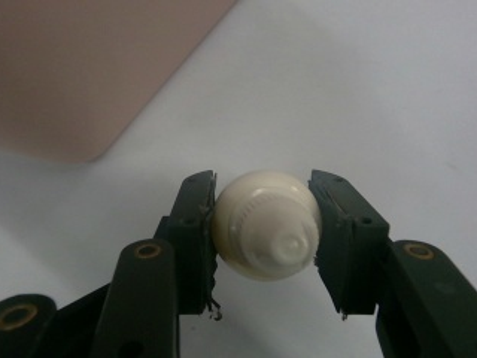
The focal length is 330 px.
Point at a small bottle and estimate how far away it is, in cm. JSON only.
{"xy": [267, 217], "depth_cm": 7.7}
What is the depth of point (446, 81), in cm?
16.2
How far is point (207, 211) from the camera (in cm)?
8.3
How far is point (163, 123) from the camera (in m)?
0.158
